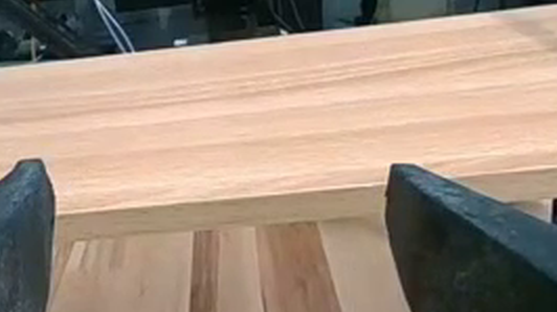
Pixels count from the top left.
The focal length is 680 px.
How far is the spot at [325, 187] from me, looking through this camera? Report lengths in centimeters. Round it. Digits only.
23
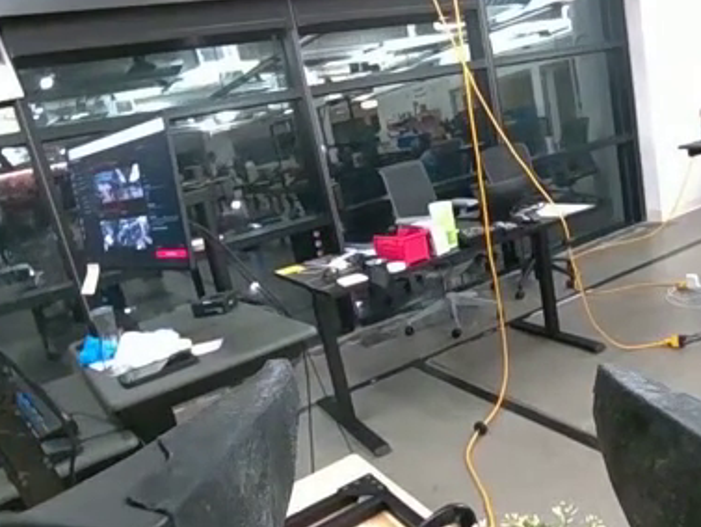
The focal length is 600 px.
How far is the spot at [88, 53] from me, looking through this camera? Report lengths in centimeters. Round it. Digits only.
343
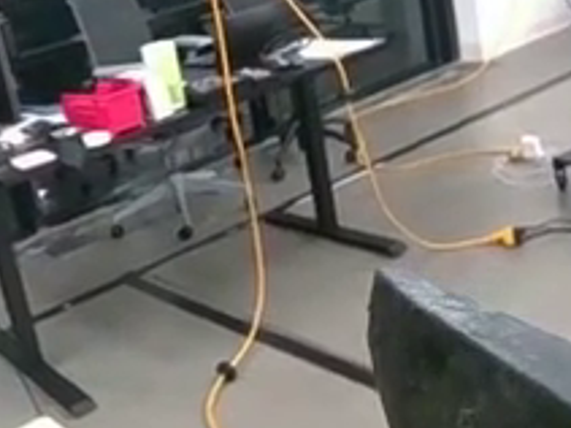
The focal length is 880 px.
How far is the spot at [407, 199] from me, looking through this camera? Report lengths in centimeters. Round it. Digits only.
410
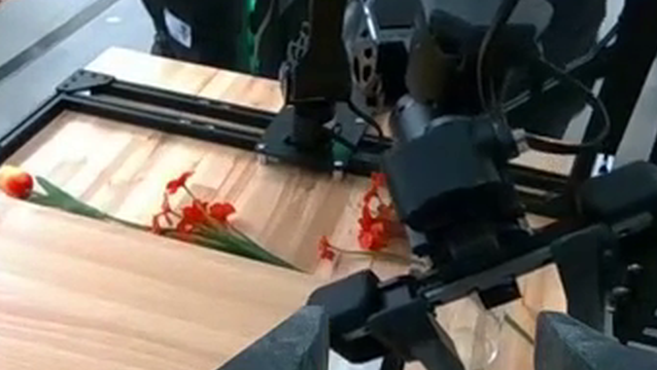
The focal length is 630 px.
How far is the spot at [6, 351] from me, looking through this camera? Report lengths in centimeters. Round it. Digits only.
44
